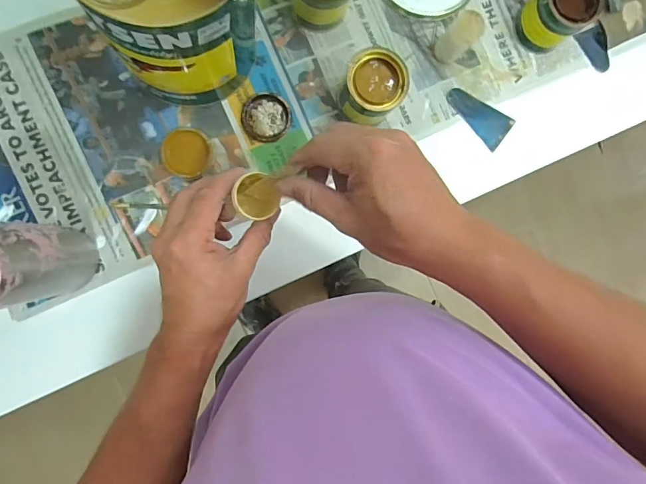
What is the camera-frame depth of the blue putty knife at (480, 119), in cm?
57.2
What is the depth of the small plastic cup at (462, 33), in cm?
53.5
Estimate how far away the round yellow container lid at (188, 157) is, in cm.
51.8
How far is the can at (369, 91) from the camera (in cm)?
51.4
